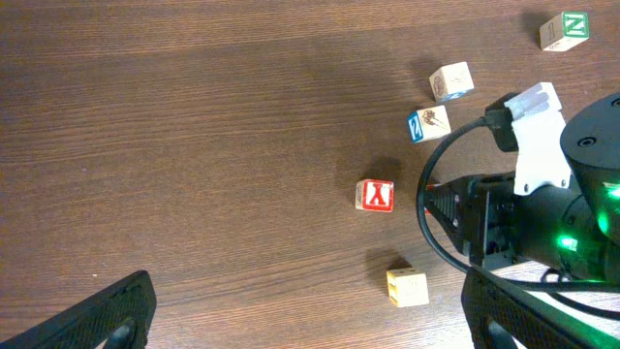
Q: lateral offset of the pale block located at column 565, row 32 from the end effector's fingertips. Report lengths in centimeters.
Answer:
Right 28.3 centimeters
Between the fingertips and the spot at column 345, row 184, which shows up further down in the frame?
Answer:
The fingertips
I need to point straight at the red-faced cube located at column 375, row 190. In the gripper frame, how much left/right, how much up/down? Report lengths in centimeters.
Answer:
Right 6.4 centimeters, then down 7.9 centimeters
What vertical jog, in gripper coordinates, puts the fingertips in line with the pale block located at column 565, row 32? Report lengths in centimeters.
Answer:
Up 6.2 centimeters
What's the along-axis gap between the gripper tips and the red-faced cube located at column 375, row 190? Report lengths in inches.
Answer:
8.0 inches
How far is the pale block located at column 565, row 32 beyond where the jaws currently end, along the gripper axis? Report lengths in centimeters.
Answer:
31.1 centimeters
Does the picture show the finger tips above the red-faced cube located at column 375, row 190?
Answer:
No
